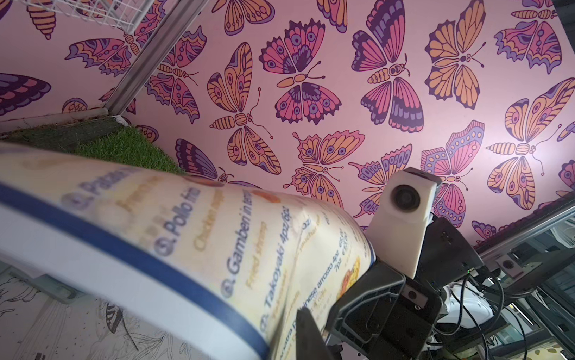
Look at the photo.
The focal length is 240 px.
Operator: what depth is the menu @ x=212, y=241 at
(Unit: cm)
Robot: 6.4 cm
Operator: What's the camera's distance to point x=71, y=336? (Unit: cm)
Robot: 30.3 cm
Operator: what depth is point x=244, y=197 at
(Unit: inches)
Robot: 3.3 in
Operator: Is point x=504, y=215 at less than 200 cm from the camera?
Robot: yes
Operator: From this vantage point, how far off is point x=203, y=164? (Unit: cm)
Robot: 71.2 cm
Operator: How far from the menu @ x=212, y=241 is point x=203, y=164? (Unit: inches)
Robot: 27.2 in
